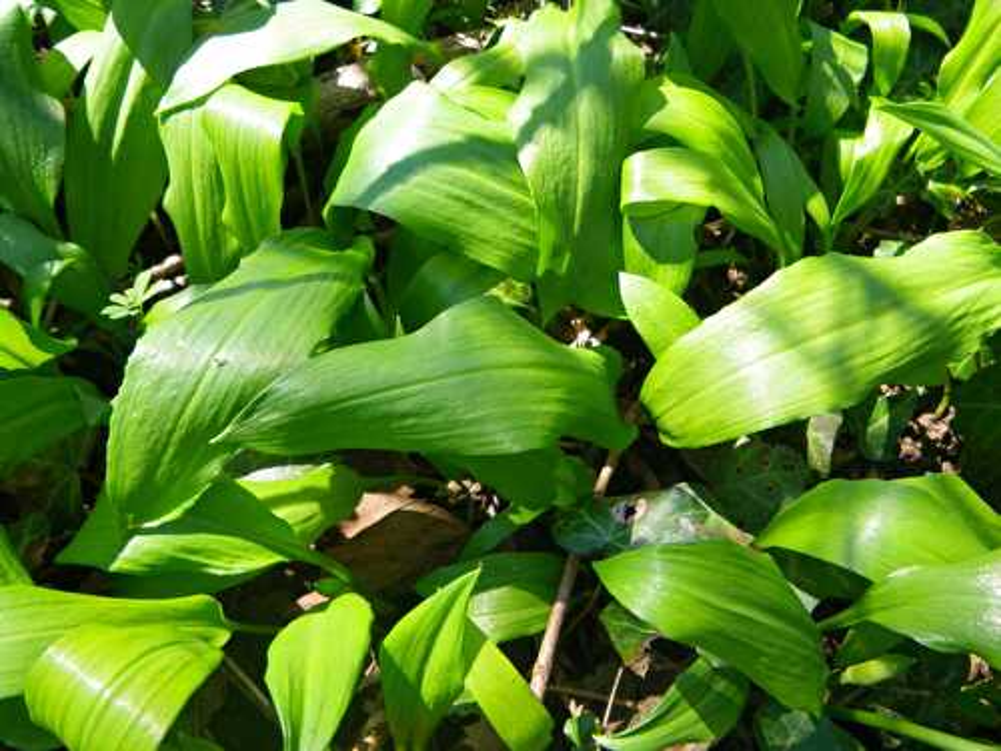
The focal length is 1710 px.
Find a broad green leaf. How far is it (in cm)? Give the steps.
Pixel: (441, 391)
Edge pixels: (217, 439), (617, 375)
Size in the image = sqrt((617 - 217)^2 + (439 - 375)^2) = 405 px
True size: about 14.2 cm
Distance from the camera = focal length * true size / size in the image = 1710 * 14.2 / 405 = 60.0 cm
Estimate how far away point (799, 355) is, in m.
0.61
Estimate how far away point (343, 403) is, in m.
0.59
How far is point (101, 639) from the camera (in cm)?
58.4
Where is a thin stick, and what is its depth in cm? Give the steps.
Pixel: (249, 687)
Edge pixels: (223, 655), (275, 719)
Size in the image = sqrt((275 - 223)^2 + (719 - 655)^2) = 82 px
True size: about 3.1 cm
Distance from the camera = focal length * true size / size in the image = 1710 * 3.1 / 82 = 64.6 cm
